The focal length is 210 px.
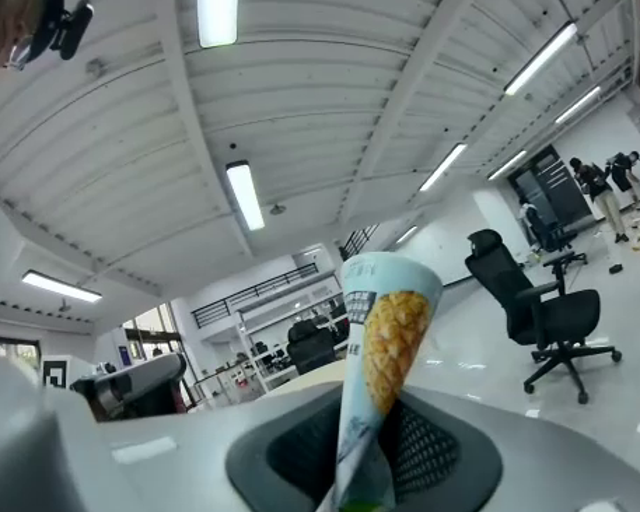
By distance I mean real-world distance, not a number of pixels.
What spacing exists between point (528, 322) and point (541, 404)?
528 mm

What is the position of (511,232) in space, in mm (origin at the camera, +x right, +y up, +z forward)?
(4464, 685, 3712)

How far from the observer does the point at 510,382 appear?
96.0cm

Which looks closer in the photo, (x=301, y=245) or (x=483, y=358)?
(x=483, y=358)

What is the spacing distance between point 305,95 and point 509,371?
9.677ft

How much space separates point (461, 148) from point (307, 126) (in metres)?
2.187

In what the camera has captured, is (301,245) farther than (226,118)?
Yes

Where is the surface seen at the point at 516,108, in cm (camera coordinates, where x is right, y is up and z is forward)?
(316.3, 276.8, 229.3)

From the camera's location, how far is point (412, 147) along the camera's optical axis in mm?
2921

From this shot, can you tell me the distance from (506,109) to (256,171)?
369.8 centimetres

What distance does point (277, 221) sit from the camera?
3.645m

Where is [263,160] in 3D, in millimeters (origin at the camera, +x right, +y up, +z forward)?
(-641, 1050, 2306)

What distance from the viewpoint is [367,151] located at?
2660mm

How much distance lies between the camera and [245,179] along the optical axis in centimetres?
196.7

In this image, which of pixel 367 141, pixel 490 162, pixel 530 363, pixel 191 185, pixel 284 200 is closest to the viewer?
pixel 530 363

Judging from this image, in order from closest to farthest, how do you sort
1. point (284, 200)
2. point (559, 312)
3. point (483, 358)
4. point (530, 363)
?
point (559, 312) < point (530, 363) < point (483, 358) < point (284, 200)

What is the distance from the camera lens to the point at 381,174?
3.374m

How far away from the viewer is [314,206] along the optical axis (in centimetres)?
367.4

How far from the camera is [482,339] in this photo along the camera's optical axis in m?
1.891

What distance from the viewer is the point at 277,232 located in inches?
158.20

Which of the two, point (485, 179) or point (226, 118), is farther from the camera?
point (485, 179)

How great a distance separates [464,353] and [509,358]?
675mm

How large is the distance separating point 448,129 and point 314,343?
3.562 metres
